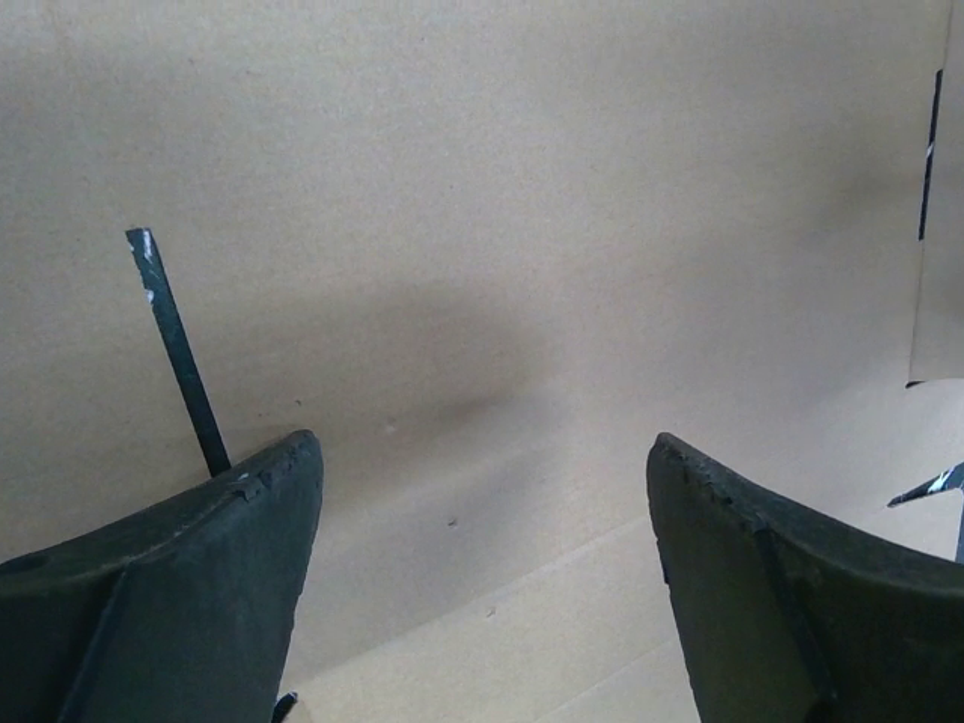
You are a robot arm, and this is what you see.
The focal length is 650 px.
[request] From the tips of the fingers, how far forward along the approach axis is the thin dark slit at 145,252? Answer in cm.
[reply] roughly 1.4 centimetres
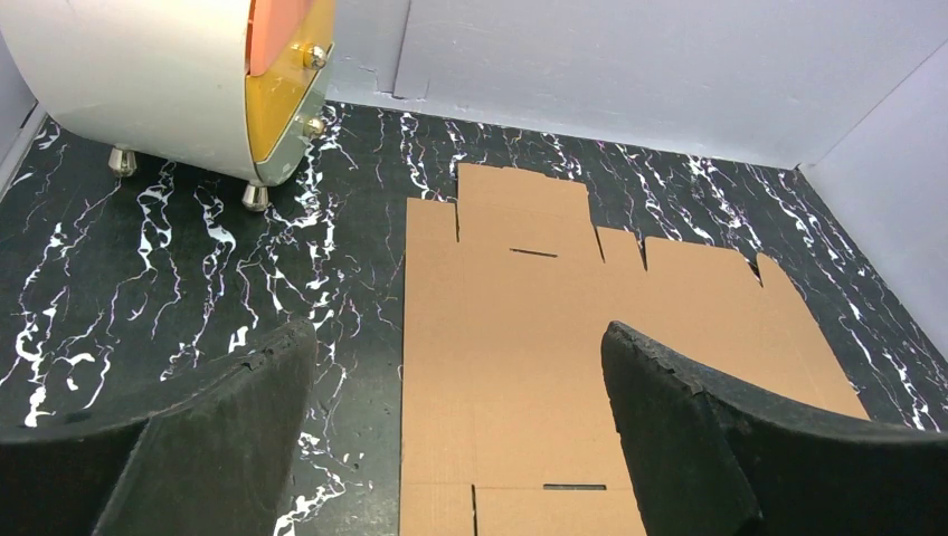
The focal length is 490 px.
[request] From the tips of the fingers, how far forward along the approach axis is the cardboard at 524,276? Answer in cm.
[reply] roughly 25.7 centimetres
